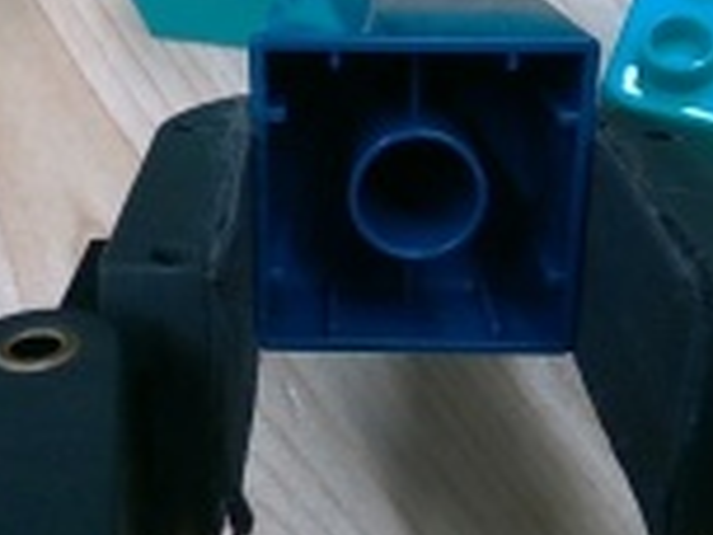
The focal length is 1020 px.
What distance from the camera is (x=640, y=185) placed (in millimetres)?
86

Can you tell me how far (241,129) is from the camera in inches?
3.85

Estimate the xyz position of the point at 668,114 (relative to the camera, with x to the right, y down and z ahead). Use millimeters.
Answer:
(37, -18, 122)

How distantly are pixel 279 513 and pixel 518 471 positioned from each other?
0.097 ft

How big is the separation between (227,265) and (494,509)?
58 mm

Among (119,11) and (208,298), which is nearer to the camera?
(208,298)

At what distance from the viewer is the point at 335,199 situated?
0.360 ft

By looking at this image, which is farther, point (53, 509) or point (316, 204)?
point (316, 204)

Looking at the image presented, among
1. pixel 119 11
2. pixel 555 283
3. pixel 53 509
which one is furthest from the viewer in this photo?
pixel 119 11

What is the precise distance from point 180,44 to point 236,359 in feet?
0.305

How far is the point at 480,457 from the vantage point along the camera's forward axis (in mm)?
127

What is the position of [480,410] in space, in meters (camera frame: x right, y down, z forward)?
(0.015, 0.017, 0.130)

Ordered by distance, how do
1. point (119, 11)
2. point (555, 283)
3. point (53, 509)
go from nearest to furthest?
point (53, 509) → point (555, 283) → point (119, 11)

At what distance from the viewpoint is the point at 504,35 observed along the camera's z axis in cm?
9.2

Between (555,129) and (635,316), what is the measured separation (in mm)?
21

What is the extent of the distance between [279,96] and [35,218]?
68mm

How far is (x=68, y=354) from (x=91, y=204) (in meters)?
0.086

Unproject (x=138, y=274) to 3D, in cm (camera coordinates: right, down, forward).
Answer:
(-1.6, 0.0, 7.4)

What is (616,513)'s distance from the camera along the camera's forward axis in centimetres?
12.2

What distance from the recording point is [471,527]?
12.4cm

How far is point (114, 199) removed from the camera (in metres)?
0.153

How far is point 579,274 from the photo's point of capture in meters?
0.098
